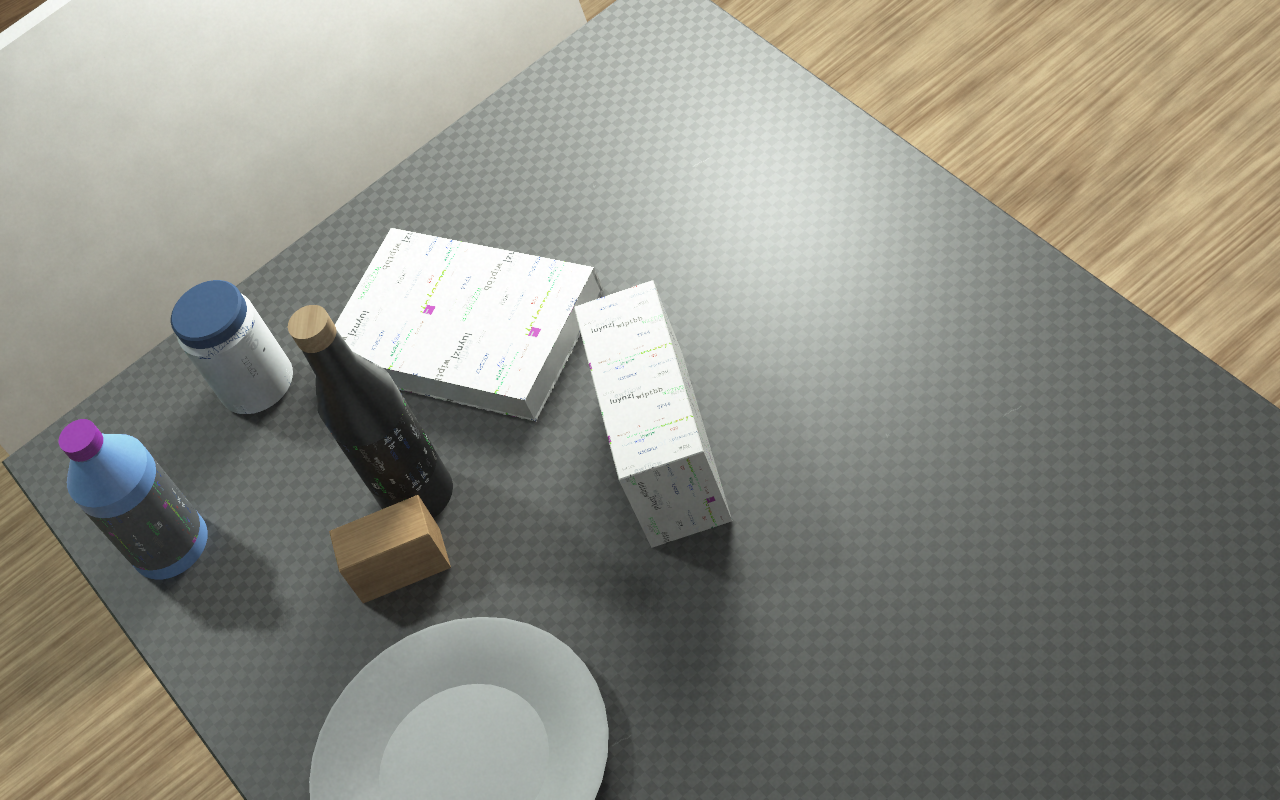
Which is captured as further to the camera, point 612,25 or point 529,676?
point 612,25

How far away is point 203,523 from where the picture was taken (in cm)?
164.6

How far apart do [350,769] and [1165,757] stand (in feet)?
1.88

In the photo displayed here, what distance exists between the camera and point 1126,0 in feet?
8.60

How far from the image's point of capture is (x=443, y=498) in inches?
62.84

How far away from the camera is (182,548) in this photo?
1.61 metres

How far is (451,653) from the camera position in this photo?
1509 millimetres

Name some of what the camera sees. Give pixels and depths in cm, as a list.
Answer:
- block (389, 549): 152.8 cm
- bottle (370, 417): 148.8 cm

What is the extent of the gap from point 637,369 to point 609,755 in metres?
0.28

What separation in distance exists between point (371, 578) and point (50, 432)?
1.258ft

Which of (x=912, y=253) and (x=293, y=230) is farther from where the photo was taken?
(x=293, y=230)

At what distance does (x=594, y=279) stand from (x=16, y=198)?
602mm

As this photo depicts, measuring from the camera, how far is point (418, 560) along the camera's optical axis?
5.078 feet

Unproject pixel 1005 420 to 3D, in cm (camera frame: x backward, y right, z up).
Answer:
(-151.8, 27.3, -1.5)

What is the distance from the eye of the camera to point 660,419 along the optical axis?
1476mm

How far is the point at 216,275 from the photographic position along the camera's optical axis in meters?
2.11

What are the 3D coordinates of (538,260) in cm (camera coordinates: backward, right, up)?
(-168.3, -8.4, 11.6)

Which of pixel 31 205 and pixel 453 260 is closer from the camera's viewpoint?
pixel 453 260
